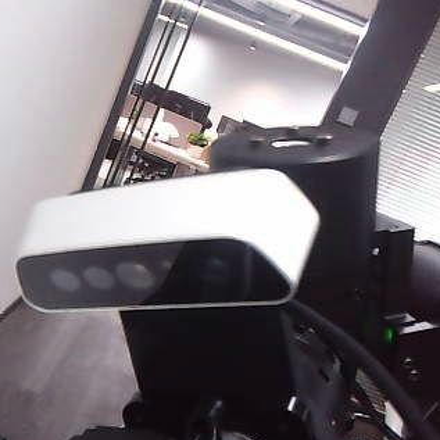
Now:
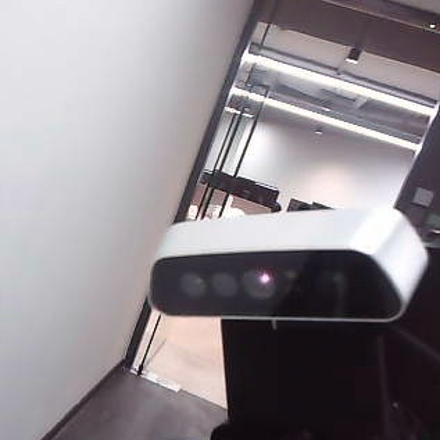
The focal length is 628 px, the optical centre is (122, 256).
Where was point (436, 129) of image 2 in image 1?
[364, 50]
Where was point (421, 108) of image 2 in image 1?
[352, 27]
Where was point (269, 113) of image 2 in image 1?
[203, 23]
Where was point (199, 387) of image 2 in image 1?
hidden
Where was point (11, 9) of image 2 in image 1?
out of view
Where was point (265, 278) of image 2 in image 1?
moved
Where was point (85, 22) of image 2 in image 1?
out of view
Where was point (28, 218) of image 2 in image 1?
out of view
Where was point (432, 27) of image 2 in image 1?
out of view
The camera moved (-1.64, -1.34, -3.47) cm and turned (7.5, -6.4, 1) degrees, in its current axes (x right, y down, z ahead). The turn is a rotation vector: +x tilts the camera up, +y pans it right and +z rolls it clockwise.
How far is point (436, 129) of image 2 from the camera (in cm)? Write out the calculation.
Match in image 1: (364, 50)
Lens distortion: small
Without the rotation = (364, 50) rotated by (-7.5, 6.4, -1) degrees = (435, 125)
Parallax in y = 125 − 129 = -4 px, too small to triangulate
Estimated depth ≈ 274.0 cm
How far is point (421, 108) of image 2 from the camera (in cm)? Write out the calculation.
Match in image 1: (352, 27)
Lens distortion: small
Without the rotation = (352, 27) rotated by (-7.5, 6.4, -1) degrees = (421, 103)
Parallax in y = 103 − 108 = -5 px, too small to triangulate
Estimated depth ≈ 302.7 cm
